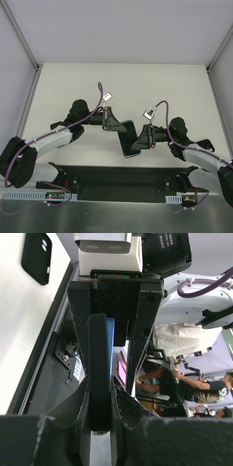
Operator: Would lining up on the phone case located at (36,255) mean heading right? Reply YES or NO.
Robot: NO
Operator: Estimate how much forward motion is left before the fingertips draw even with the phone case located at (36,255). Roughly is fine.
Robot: 39 centimeters
